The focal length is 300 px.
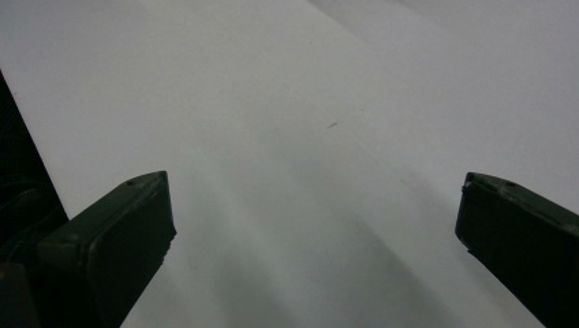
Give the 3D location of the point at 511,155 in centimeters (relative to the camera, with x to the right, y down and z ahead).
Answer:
(10.6, -0.5, 14.0)

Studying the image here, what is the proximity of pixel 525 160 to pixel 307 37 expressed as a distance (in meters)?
0.132

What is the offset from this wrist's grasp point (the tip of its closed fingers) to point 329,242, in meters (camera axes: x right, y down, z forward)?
(0.008, 0.023, 0.007)

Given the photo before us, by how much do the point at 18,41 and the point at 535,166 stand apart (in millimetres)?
292

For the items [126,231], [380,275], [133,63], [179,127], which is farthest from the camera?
[133,63]

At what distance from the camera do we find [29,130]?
147 millimetres

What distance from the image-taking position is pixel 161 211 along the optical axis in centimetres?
8.2

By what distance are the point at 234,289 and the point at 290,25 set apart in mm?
156

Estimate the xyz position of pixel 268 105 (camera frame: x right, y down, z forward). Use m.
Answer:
(-0.010, -0.031, 0.154)

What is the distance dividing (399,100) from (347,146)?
0.138 feet

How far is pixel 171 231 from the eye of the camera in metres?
0.089

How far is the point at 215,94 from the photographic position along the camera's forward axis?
158mm

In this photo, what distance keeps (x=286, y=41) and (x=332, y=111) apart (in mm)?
59

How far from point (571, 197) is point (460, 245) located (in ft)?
0.191

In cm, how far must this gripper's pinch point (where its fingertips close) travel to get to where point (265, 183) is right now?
2.8

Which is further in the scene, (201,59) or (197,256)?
(201,59)

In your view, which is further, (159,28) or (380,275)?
(159,28)

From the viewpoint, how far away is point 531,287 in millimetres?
71

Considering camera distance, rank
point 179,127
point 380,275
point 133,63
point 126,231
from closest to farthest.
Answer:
point 126,231
point 380,275
point 179,127
point 133,63

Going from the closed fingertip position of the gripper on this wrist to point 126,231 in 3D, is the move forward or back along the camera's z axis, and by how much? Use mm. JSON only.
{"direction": "back", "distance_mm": 47}

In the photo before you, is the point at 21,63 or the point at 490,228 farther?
the point at 21,63

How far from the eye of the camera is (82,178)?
13.3 cm

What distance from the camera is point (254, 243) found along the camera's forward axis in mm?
119

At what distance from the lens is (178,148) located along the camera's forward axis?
0.141m

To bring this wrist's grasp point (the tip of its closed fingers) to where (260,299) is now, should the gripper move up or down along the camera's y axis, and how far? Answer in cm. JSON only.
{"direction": "down", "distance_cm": 4.2}

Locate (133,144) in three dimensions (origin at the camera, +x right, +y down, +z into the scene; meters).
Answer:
(-0.075, -0.010, 0.143)

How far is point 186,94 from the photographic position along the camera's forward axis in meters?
0.158
